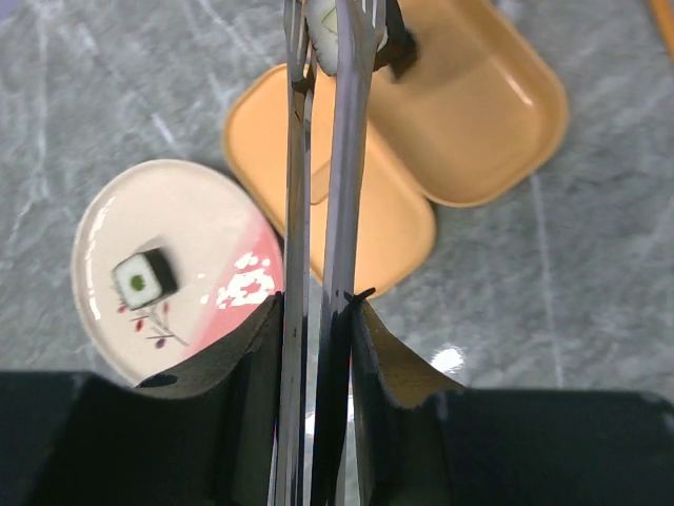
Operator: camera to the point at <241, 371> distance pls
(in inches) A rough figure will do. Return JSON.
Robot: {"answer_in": 3}
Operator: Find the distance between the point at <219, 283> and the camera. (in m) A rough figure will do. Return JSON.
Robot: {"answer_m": 0.35}
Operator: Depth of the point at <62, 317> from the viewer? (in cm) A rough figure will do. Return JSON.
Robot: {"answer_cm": 40}
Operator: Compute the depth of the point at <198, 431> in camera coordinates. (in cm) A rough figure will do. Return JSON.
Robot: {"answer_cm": 5}
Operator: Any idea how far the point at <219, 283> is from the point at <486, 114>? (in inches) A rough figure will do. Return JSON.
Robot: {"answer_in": 10}
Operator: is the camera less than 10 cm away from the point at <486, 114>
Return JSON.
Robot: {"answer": false}
